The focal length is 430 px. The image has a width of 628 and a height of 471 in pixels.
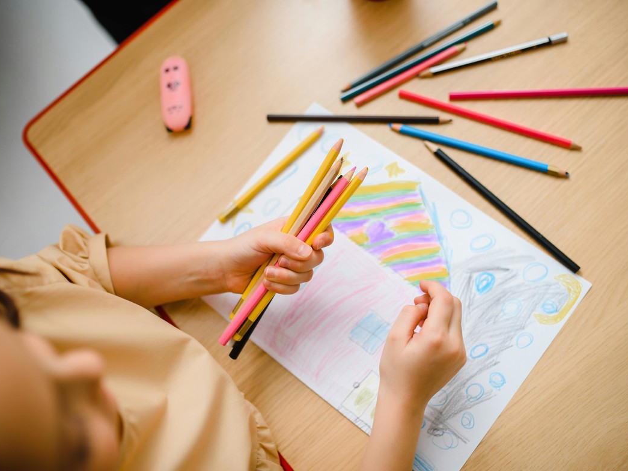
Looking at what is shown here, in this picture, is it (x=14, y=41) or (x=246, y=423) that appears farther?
(x=14, y=41)

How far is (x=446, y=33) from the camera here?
0.62m

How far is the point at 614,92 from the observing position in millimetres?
565

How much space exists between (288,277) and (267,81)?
0.32 metres

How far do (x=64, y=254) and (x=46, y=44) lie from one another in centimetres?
109

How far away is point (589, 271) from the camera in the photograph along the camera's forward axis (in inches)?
20.7

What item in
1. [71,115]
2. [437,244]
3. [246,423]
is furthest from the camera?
[71,115]

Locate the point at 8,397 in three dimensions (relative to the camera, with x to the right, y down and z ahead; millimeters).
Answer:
(-165, 87, 229)

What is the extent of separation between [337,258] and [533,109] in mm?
334

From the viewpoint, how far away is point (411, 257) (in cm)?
55

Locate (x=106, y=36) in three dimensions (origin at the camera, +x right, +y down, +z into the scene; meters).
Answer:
(-0.62, -0.59, 1.27)

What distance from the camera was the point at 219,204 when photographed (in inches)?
23.9

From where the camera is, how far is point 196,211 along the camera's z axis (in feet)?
2.00

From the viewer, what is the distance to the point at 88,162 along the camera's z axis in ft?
2.08

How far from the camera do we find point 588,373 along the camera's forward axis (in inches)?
19.5

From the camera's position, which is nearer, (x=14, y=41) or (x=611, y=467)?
(x=611, y=467)

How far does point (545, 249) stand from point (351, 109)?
0.32 meters

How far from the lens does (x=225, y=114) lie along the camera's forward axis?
64 cm

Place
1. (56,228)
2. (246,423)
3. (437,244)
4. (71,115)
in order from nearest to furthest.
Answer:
1. (246,423)
2. (437,244)
3. (71,115)
4. (56,228)

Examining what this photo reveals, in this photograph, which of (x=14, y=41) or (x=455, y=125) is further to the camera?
(x=14, y=41)

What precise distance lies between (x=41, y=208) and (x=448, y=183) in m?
1.10

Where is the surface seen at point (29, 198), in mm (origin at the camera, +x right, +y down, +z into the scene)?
(-787, -102, 1174)

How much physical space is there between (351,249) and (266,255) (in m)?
0.12
